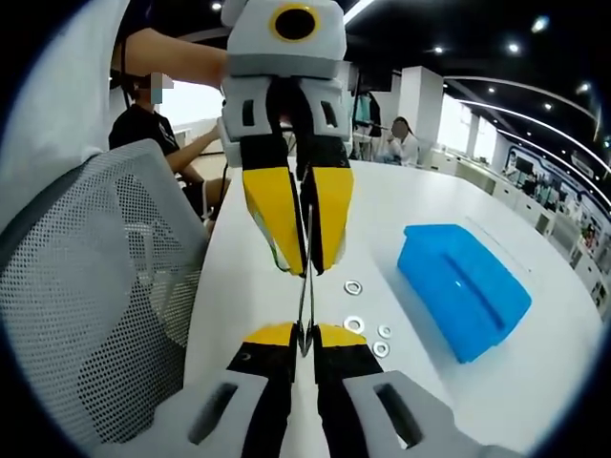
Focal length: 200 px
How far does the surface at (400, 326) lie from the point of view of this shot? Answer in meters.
0.161 m.

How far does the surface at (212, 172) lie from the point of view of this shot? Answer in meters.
2.802 m.

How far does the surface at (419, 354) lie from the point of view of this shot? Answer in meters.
0.134 m.

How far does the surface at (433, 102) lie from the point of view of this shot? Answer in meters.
2.964 m.

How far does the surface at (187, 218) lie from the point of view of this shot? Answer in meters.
0.229 m.

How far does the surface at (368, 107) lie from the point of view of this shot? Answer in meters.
1.596 m.

